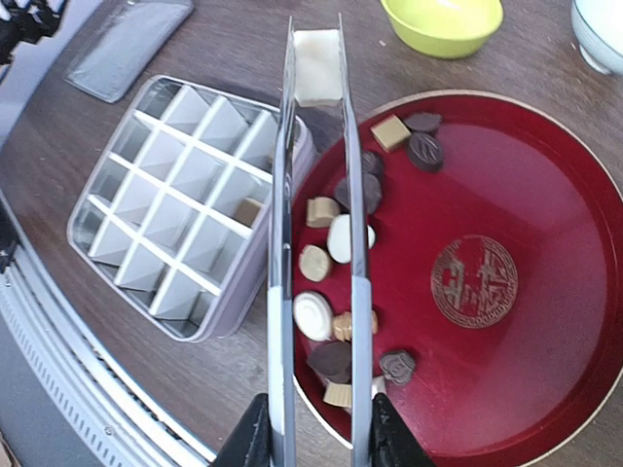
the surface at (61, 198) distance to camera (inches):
13.4
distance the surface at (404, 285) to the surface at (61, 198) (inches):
16.4
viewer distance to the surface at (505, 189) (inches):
9.3
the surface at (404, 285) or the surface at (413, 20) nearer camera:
surface at (404, 285)
